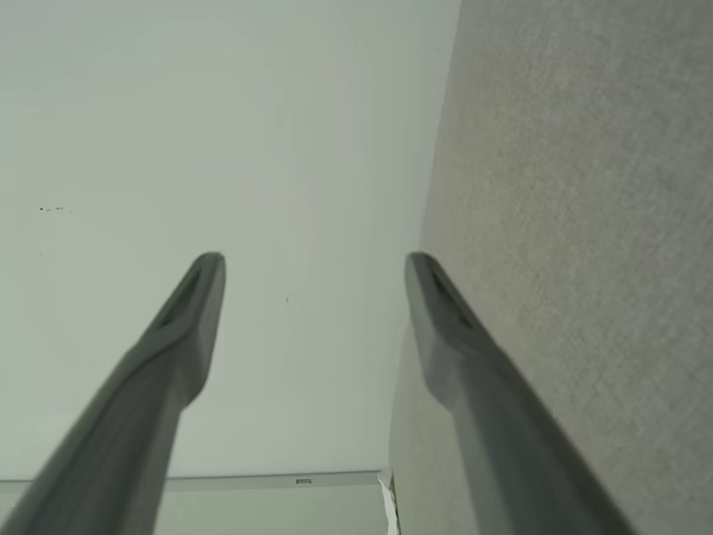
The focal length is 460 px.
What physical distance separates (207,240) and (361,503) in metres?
0.81

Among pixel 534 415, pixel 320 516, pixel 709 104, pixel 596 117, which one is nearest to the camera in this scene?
pixel 534 415

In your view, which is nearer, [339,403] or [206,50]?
[206,50]

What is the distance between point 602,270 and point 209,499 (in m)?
1.17

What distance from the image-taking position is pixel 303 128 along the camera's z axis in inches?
23.45

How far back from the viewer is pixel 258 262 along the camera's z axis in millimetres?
731

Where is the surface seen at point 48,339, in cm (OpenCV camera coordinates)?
(-56.9, 13.3, 79.2)

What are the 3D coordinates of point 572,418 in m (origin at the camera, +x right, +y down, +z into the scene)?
(0.098, 0.068, 0.220)

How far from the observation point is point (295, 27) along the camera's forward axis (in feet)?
1.69

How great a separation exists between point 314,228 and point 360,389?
41.4 centimetres

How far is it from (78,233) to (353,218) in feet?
1.39

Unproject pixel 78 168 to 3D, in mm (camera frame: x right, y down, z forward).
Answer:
(-391, -139, 597)

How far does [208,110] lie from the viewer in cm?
56.8

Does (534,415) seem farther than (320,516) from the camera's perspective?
No

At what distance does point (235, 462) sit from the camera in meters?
1.11

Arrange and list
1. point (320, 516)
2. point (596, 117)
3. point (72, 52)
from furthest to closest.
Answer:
point (320, 516) → point (72, 52) → point (596, 117)

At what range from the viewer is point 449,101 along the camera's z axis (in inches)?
14.73

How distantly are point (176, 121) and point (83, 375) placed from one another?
1.924 ft

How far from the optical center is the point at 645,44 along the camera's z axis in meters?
0.16

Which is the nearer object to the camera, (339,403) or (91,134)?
(91,134)

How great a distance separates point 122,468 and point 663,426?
0.18 meters

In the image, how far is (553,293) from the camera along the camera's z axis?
228 millimetres

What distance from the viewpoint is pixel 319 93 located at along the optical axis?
56.8cm
